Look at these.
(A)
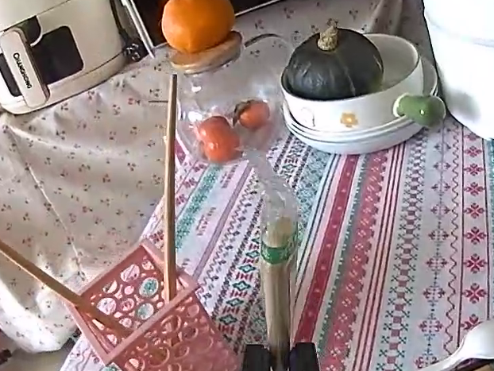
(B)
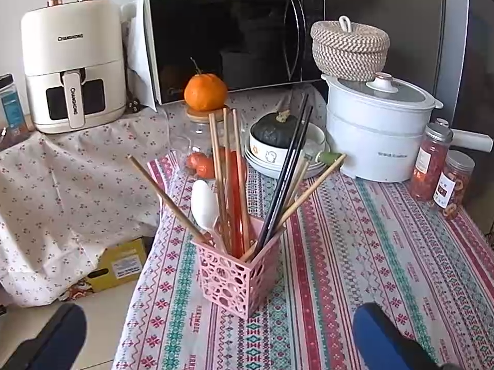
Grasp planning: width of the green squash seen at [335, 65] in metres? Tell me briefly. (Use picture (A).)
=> Something like 0.096 m.
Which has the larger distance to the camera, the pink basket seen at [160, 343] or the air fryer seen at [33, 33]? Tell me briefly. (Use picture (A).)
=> That's the air fryer.
